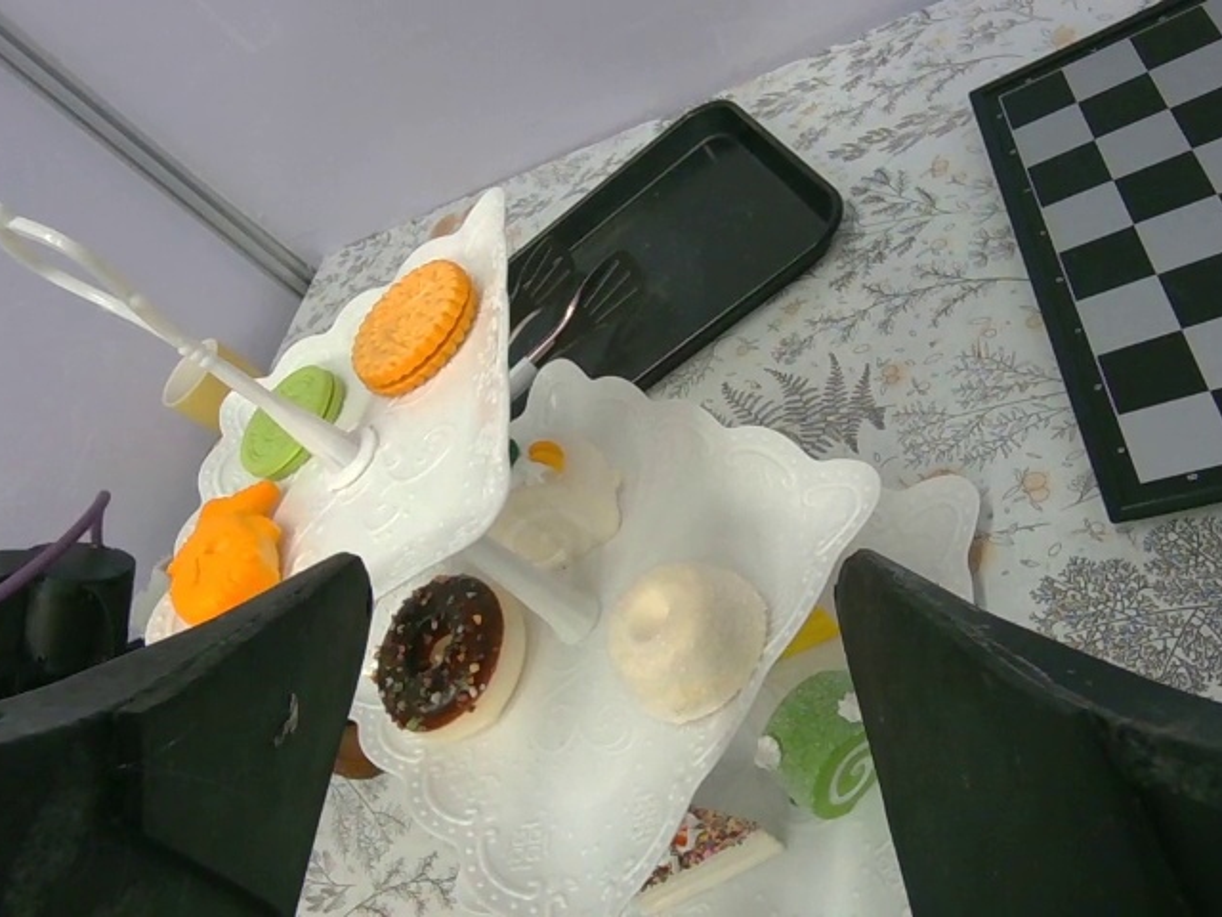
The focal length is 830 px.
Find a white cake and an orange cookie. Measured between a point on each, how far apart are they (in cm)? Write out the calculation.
White cake: pixel (688, 635), depth ~ 26.4 cm
Orange cookie: pixel (422, 325), depth ~ 25.3 cm
Offset across the image ~ 12.7 cm
Depth offset = 26.4 - 25.3 = 1.1 cm
Distance = sqrt(offset across the image**2 + depth offset**2) = sqrt(12.7**2 + 1.1**2) = 12.7 cm
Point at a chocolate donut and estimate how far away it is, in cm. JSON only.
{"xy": [443, 648], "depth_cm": 34.2}
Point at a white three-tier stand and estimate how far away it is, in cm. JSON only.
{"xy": [631, 765], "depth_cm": 28.9}
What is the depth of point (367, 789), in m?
0.540
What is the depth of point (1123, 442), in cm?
36.4
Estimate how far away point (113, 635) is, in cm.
43.5
